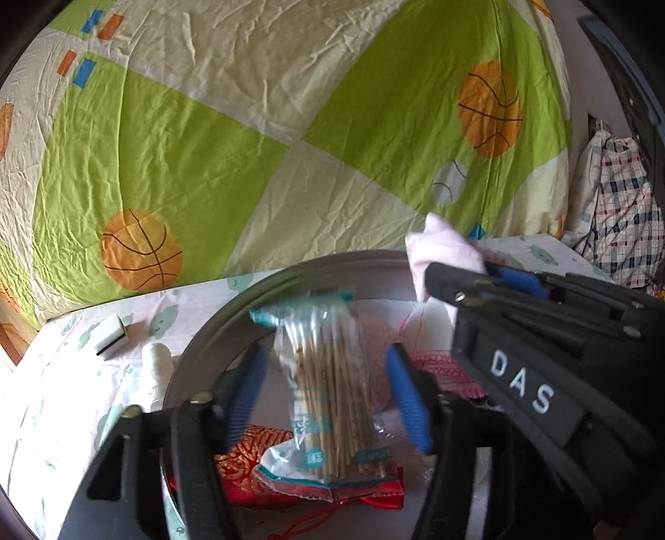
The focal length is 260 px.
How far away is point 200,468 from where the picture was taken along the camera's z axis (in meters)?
0.045

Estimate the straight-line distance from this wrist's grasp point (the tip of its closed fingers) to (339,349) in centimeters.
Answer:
0.9

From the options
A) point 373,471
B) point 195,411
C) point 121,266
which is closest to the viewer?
point 195,411

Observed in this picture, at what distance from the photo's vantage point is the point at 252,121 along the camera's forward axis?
8.99 inches

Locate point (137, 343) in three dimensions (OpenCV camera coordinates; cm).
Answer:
(-24.6, 7.8, 26.1)

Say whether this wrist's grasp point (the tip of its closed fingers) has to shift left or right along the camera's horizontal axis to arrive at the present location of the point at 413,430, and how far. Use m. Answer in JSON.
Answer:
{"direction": "right", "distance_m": 0.032}

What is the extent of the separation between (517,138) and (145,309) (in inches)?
25.35

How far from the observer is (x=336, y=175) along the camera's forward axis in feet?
0.988

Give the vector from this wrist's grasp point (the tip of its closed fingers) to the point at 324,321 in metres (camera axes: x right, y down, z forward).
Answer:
(0.000, -0.014, 0.011)

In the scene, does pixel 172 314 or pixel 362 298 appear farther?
pixel 172 314

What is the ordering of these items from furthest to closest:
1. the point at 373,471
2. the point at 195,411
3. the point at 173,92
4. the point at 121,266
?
the point at 121,266 > the point at 173,92 > the point at 373,471 > the point at 195,411

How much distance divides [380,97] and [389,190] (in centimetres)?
12.7

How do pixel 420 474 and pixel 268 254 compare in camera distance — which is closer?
pixel 420 474

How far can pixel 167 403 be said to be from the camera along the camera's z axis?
121 mm

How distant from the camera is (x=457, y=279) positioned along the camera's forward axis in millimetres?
101

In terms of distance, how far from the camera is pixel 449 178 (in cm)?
30.9

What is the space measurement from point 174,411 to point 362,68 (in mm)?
333

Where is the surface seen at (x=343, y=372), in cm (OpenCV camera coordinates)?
(1.0, 4.7, 12.9)

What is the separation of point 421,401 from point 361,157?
29.6cm

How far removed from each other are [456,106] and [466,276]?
30.6 centimetres

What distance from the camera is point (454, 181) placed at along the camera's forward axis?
31.1 cm

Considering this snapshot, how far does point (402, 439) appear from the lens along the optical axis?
134 mm

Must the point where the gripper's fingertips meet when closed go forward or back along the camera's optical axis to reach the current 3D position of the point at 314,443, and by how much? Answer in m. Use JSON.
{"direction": "back", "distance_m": 0.032}

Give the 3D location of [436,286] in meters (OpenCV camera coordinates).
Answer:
(0.055, 0.001, 0.117)

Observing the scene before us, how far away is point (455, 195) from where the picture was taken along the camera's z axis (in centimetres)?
32.3

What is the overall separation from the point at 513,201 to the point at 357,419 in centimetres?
42.9

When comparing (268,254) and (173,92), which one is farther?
(268,254)
